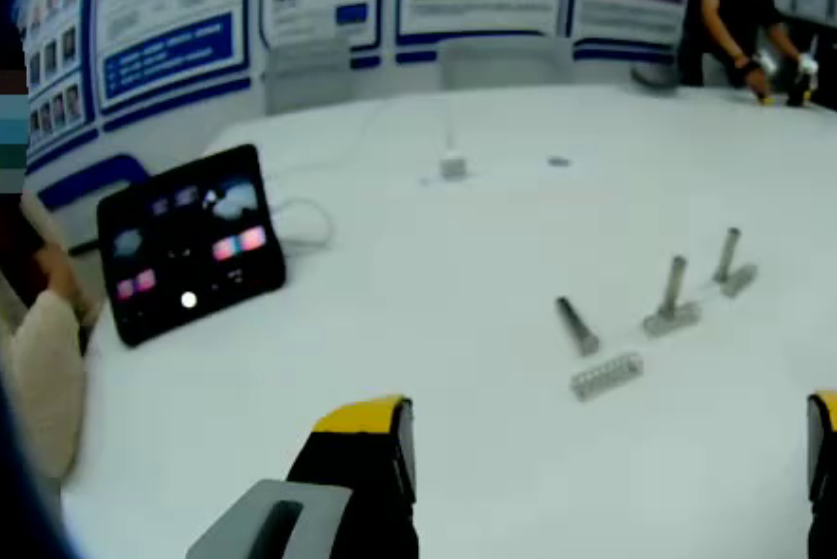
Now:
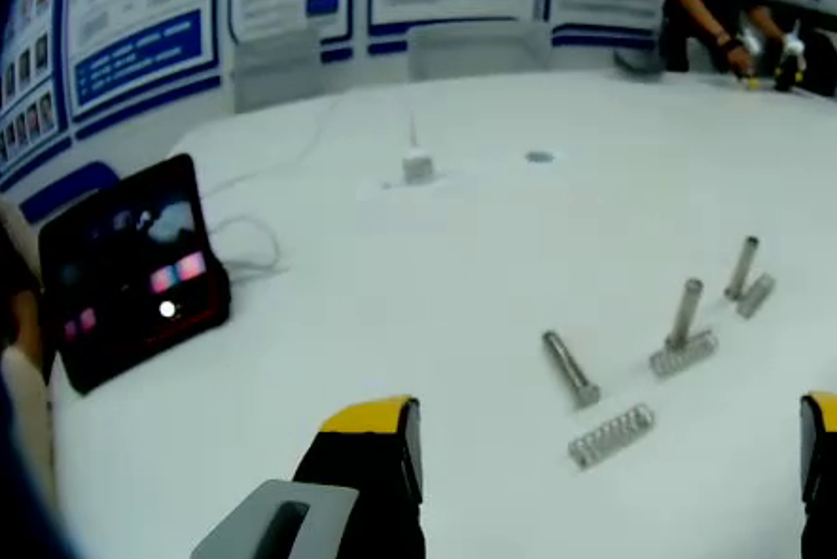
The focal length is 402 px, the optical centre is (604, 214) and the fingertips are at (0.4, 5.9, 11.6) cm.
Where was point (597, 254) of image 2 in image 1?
[605, 241]
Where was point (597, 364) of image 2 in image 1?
[599, 322]
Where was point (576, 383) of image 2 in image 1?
[581, 336]
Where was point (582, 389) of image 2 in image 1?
[585, 340]
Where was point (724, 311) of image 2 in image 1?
[710, 290]
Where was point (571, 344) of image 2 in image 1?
[578, 307]
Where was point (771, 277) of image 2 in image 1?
[754, 265]
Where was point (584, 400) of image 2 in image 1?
[586, 349]
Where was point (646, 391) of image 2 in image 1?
[639, 345]
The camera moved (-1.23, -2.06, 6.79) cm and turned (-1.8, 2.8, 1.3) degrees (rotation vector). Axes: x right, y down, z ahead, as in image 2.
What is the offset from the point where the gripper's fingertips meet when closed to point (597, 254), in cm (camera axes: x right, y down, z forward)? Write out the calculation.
In image 1: (605, 241)
Lens distortion: small
Without the rotation = (605, 241) rotated by (1.8, -2.8, -1.3) degrees = (586, 229)
Shift in y = 229 - 254 = -25 px
Pixels from centre = 229 - 214 = 15 px
Depth = (focal length * move down - pixels from centre * move ahead) / shift = (402 * (-2.06) - 15 * 6.79) / (-25) = (-828.12 - 101.85) / (-25) = -929.97 / (-25) = 37.2 cm
Right of the camera = (x - centre x) * depth / focal length = (597 - 604) * 37.2 / 402 = -0.6 cm
Down from the camera = (y - centre y) * depth / focal length = (254 - 214) * 37.2 / 402 = 3.7 cm
Offset = (right, down, depth) - fingertips = (-0.6, 3.7, 37.2) - (0.4, 5.9, 11.6) = (-1.0, -2.2, 25.6) cm
Between the fingers? no
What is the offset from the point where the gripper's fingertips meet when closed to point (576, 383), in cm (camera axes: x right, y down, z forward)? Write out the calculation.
In image 1: (581, 336)
Lens distortion: too large to triangulate
Estimated depth ≈ 21.7 cm
Right of the camera ≈ -1.6 cm
Down from the camera ≈ 9.7 cm
Offset = (right, down, depth) - fingertips = (-1.6, 9.7, 21.7) - (0.4, 5.9, 11.6) = (-2.0, 3.8, 10.1) cm
Between the fingers? no
